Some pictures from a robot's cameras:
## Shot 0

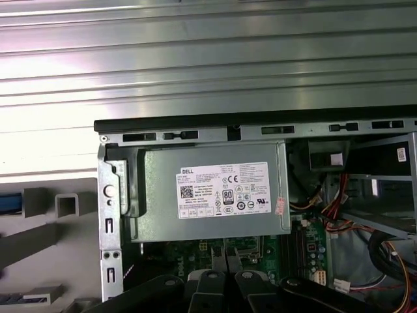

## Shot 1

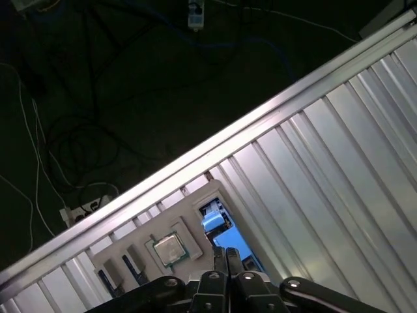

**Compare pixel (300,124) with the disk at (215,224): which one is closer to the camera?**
the disk at (215,224)

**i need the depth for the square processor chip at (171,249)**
13.3 inches

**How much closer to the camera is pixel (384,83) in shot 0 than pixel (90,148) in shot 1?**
32.0 inches

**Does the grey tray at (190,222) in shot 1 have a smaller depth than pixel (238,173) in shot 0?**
no

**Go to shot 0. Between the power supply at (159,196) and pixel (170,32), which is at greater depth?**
pixel (170,32)

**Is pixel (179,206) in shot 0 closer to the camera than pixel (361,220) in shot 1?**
yes

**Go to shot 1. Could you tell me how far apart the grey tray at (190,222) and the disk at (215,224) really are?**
6.3 inches

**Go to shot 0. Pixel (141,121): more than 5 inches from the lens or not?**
yes

